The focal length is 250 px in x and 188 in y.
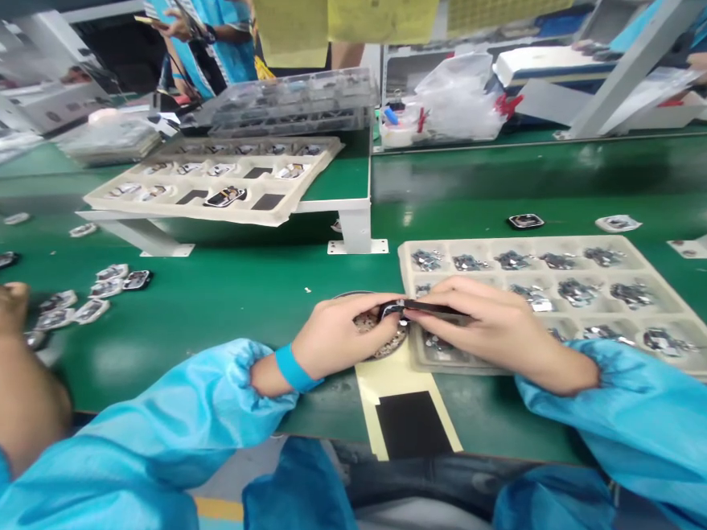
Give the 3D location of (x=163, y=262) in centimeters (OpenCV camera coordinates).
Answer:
(-34.8, -0.7, 43.9)

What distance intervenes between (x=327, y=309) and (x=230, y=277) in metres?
0.243

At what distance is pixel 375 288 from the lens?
394 millimetres

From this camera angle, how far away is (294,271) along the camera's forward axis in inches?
16.11

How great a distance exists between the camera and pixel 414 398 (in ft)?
0.880

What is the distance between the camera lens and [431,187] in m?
0.767

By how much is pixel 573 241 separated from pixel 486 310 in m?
0.271

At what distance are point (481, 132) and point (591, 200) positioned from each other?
497 millimetres

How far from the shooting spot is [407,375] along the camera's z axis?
284mm

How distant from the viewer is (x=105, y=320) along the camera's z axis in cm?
37.2

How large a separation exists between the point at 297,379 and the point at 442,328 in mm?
150

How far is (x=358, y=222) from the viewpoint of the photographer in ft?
1.099

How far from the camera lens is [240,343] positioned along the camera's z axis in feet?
0.866

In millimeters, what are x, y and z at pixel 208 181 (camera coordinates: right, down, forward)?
(-187, -144, 314)

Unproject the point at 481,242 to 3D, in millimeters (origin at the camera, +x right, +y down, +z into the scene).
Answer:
(188, -44, 380)

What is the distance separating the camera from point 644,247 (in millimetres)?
932

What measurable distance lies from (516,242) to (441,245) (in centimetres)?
10.4
